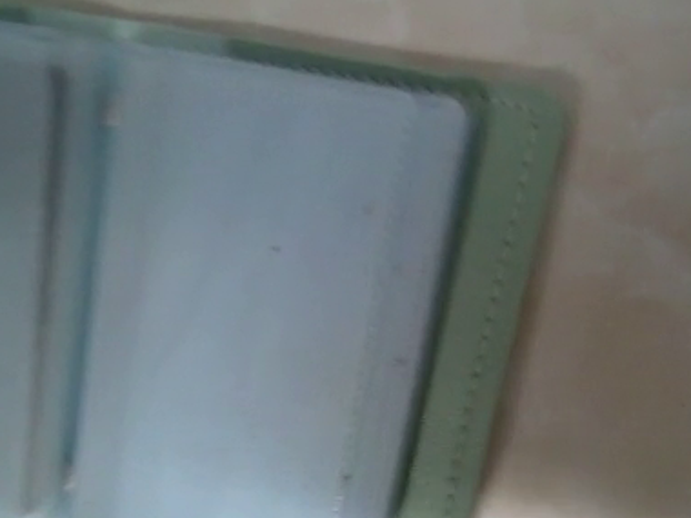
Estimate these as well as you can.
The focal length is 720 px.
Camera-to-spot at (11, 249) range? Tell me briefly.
Depth: 14.5 cm.

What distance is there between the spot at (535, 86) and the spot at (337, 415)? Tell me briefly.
Around 6.2 cm.

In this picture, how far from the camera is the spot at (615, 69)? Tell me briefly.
Estimated at 10.3 cm.

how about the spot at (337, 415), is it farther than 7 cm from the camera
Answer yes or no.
yes

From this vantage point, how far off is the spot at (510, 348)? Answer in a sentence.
Its depth is about 11.1 cm.

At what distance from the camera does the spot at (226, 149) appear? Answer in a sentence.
It's about 12.6 cm away.

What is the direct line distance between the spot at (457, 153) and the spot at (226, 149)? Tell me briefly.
Straight line: 4.0 cm.

